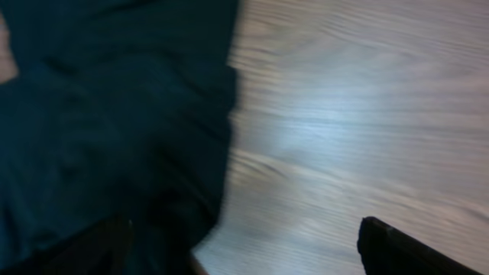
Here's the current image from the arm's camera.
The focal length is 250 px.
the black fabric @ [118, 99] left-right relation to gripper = left
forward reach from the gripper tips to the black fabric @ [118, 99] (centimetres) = 16
